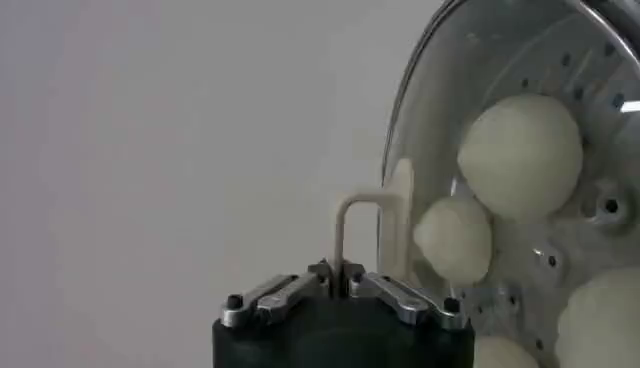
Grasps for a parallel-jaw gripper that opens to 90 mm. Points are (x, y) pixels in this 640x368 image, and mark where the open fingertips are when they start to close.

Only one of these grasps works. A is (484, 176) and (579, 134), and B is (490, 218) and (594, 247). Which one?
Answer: A

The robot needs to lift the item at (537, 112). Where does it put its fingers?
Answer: [[503, 95], [543, 223]]

